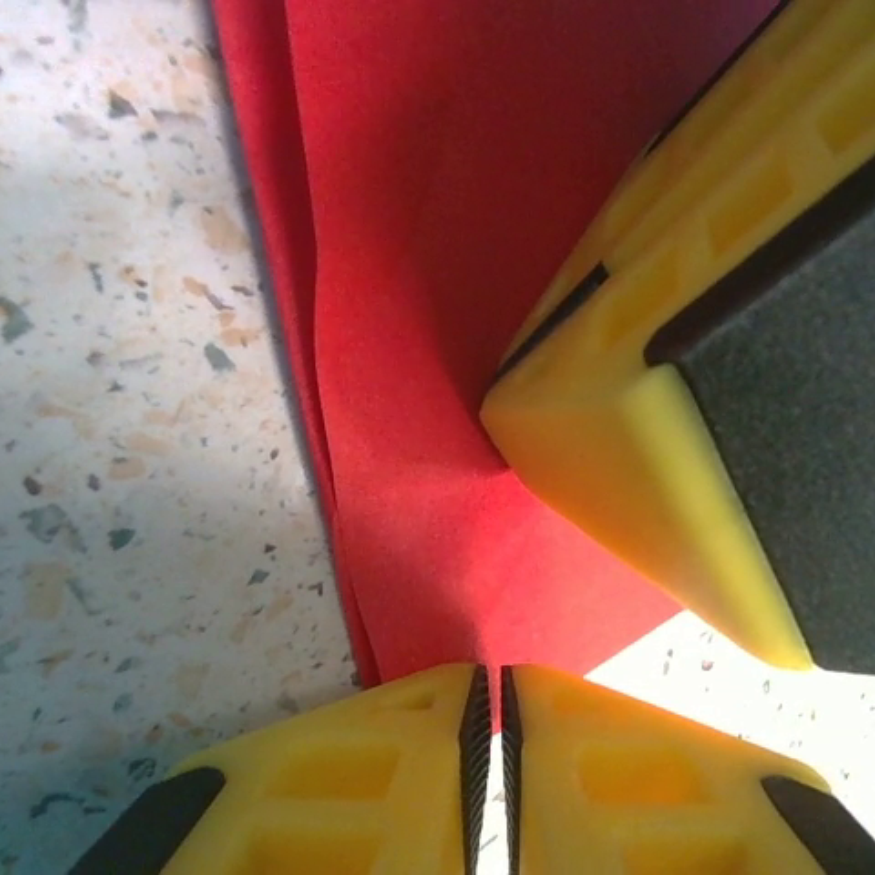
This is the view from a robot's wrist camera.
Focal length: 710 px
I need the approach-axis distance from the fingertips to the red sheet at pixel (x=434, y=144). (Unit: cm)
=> To be level with the red sheet at pixel (x=434, y=144), the gripper must still advance 1.7 cm.
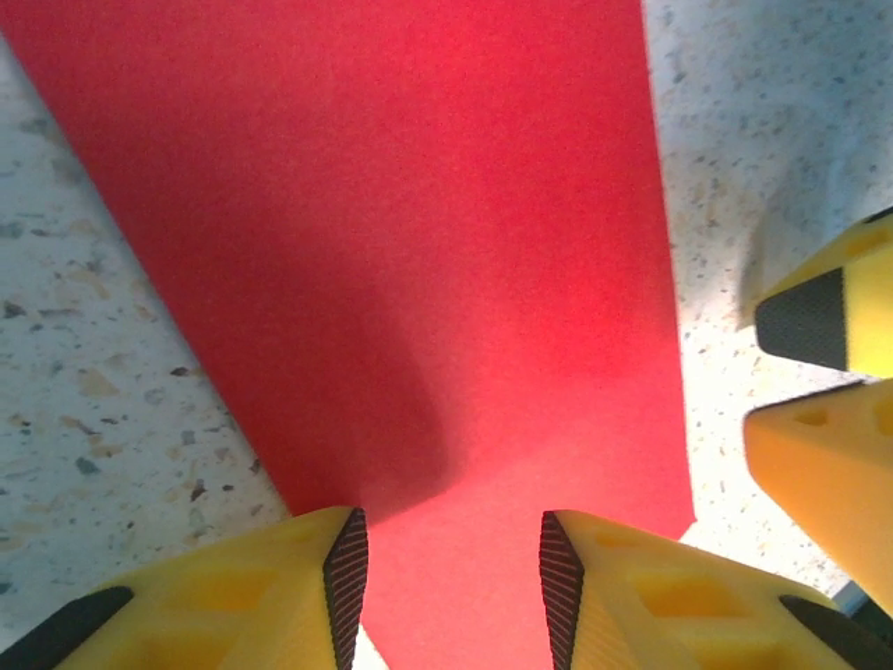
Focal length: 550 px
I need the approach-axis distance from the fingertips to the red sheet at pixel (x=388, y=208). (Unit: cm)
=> To be level with the red sheet at pixel (x=388, y=208), the gripper must still advance 1.9 cm.
